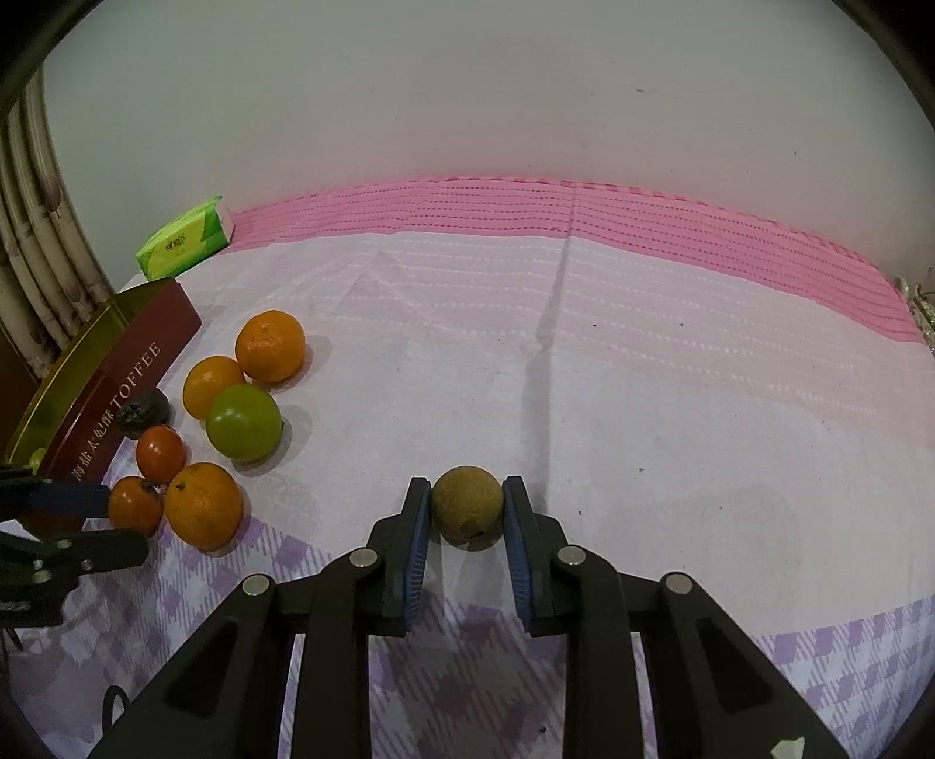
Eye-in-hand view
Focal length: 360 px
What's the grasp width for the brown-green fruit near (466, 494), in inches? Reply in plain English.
I'd estimate 0.9 inches.
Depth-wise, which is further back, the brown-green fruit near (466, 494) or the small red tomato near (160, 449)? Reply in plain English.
The small red tomato is more distant.
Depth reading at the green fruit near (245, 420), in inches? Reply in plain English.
It's 5.1 inches away.
